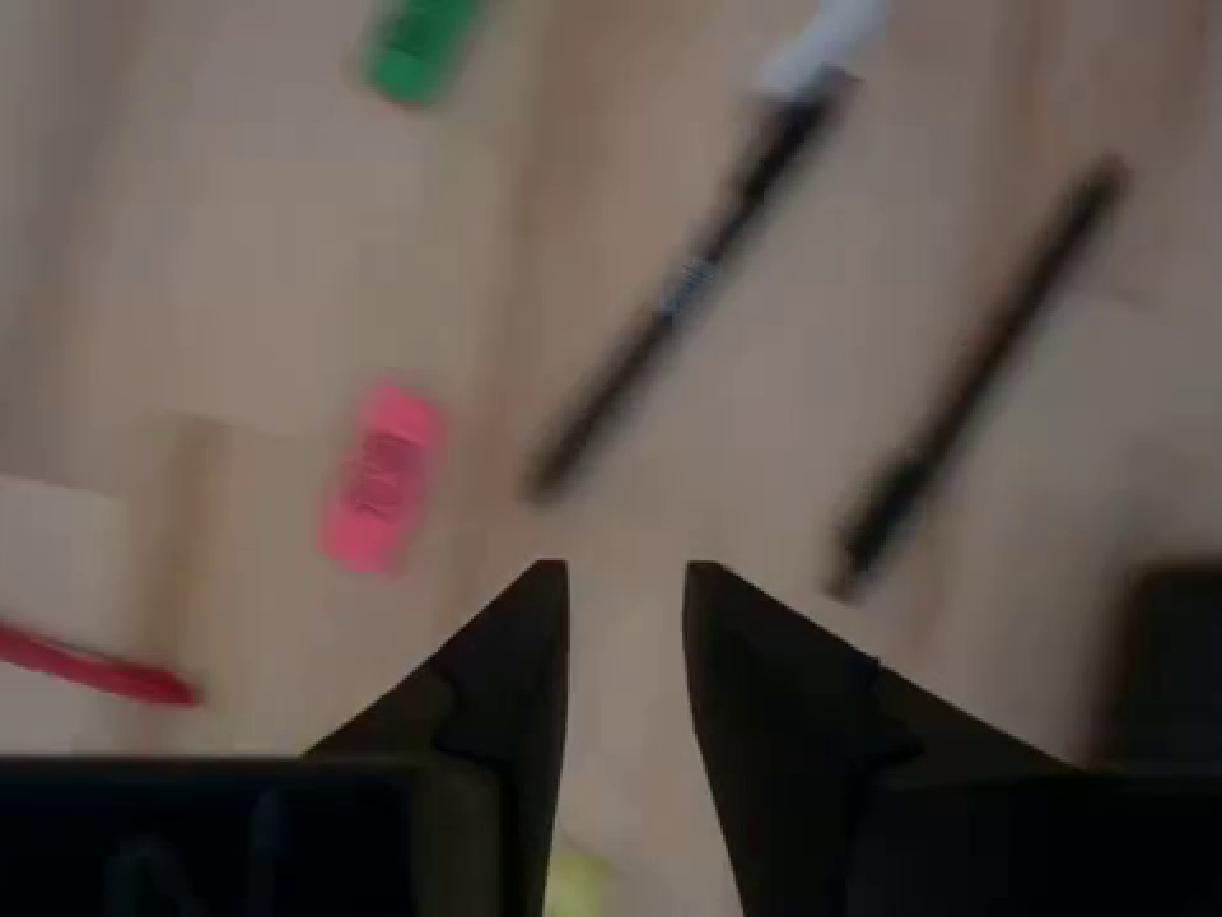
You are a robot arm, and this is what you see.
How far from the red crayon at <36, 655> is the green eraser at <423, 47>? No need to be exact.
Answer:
Approximately 0.20 m.
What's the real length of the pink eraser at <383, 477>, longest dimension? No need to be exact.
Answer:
Approximately 0.05 m.
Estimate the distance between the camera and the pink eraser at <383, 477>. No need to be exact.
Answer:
Approximately 0.23 m.
